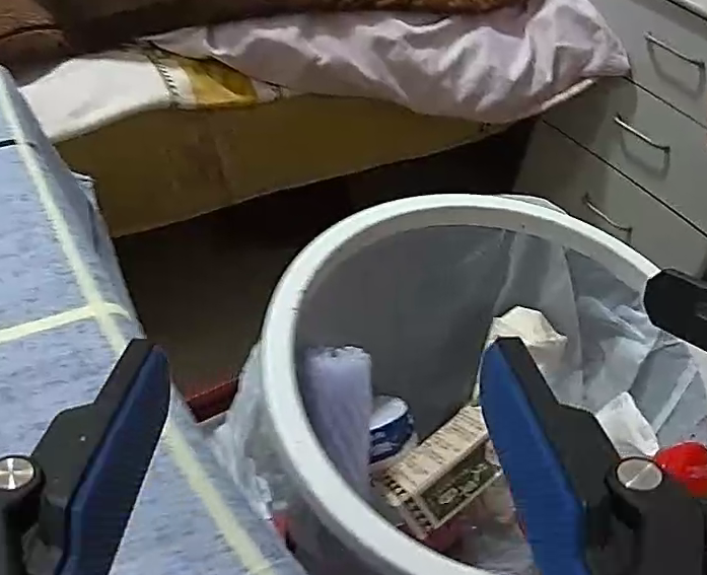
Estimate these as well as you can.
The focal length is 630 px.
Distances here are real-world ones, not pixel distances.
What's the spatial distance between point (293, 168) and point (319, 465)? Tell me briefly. Straight-line distance, point (293, 168) to point (319, 465): 59.4cm.
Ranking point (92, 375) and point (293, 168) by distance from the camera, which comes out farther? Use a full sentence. Looking at point (92, 375) and point (293, 168), the one further back is point (293, 168).
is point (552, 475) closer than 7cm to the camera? nope
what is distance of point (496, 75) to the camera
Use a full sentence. Point (496, 75) appears at a camera distance of 78.0cm.
